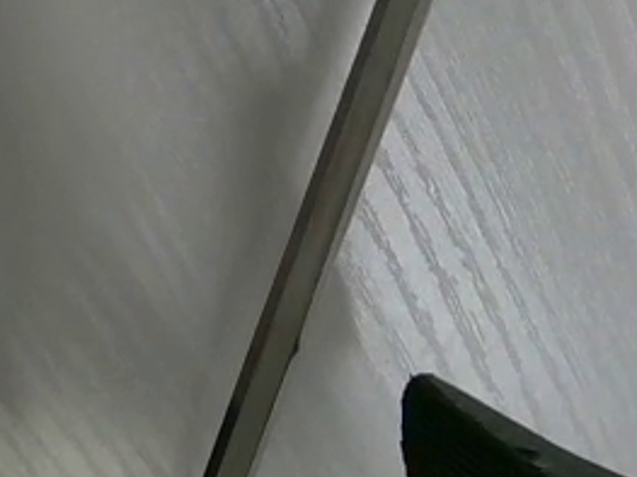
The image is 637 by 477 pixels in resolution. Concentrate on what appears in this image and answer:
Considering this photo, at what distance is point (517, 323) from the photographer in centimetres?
17.4

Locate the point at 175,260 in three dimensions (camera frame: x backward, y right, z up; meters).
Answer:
(-0.159, -0.024, -0.004)

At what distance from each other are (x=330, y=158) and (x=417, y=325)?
0.034 meters

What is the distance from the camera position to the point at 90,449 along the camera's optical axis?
0.165 meters

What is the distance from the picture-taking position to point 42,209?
152mm

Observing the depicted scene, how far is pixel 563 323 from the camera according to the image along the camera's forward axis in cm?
17.6

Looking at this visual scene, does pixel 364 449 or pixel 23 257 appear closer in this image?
pixel 23 257

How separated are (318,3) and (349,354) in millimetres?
60

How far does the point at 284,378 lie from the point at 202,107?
0.050 meters

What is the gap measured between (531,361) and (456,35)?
59 millimetres

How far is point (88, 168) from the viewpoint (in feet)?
0.497

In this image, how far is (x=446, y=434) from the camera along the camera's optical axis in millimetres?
132

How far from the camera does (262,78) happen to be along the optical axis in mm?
154

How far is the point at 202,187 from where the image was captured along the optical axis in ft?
0.513

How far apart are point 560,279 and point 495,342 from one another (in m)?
0.015

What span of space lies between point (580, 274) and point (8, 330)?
9.9 centimetres

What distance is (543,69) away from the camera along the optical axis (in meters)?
0.163

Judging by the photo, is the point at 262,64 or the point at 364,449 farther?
the point at 364,449

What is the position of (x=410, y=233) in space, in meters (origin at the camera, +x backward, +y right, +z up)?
(-0.166, 0.015, 0.001)

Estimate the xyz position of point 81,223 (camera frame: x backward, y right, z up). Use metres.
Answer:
(-0.154, -0.039, 0.002)

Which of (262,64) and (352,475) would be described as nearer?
(262,64)
